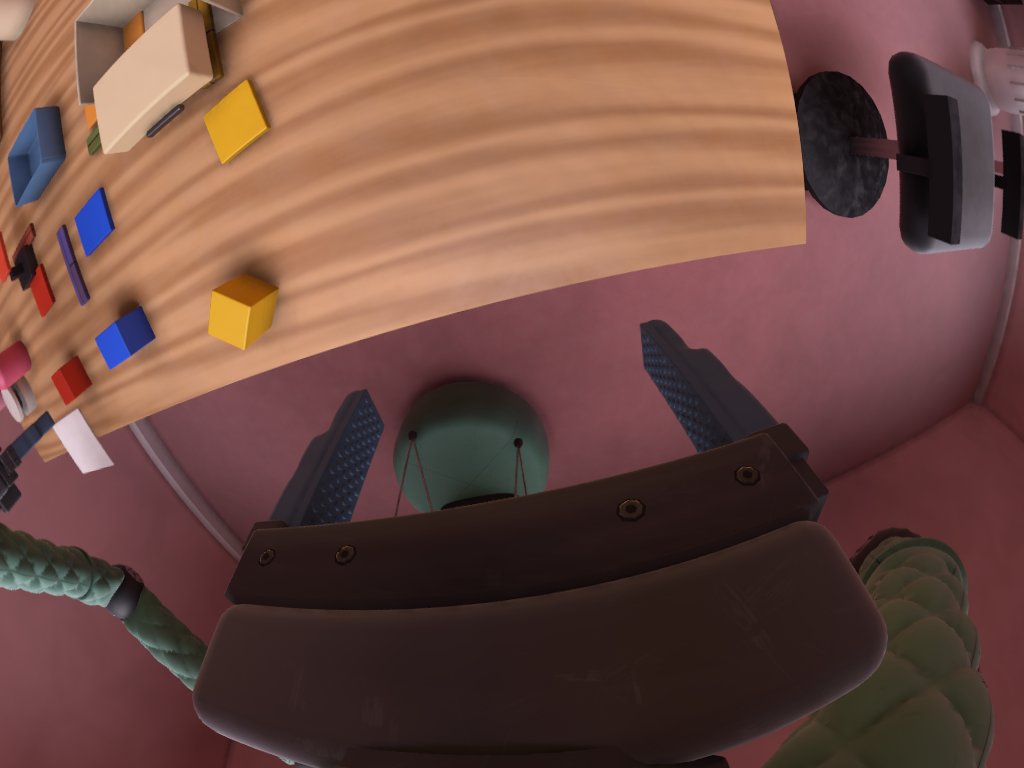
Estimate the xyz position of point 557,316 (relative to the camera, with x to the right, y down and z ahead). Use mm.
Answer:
(139, -206, 1175)

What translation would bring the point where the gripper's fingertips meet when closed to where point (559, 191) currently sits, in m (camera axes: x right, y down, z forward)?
(0.046, -0.171, 0.169)

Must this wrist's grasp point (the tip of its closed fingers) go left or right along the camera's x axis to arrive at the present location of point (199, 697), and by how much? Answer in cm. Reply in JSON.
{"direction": "left", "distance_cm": 4.9}

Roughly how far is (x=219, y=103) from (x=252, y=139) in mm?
65

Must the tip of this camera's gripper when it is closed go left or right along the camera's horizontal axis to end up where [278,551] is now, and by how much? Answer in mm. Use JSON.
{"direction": "left", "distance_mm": 45}

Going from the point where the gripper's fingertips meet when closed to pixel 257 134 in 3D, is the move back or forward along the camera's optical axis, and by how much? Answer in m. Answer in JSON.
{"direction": "forward", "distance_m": 0.110}

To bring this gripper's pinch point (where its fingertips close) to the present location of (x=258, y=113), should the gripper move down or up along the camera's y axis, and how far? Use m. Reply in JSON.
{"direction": "up", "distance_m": 0.253}

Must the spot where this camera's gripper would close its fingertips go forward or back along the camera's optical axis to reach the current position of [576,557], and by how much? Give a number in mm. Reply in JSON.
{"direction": "back", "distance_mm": 100}

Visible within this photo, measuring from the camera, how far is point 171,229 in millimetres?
302

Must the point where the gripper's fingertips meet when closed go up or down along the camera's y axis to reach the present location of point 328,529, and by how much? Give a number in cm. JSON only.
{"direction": "down", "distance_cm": 3.2}

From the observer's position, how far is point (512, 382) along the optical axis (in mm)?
1287

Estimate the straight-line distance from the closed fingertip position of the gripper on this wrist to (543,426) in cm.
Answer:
118.9

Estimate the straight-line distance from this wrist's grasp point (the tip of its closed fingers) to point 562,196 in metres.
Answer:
0.244

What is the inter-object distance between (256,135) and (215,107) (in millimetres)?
68

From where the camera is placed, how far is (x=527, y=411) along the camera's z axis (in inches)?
48.74

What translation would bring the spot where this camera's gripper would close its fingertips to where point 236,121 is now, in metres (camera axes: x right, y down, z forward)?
(-0.264, -0.252, 0.098)

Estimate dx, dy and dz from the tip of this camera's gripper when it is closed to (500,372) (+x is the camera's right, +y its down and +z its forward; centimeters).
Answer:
(-3.4, -3.5, 111.4)

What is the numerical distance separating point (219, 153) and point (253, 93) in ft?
0.228

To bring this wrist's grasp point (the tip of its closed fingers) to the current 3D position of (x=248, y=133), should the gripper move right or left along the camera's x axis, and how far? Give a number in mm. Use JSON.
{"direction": "left", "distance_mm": 249}

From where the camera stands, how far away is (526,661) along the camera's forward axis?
0.130 feet
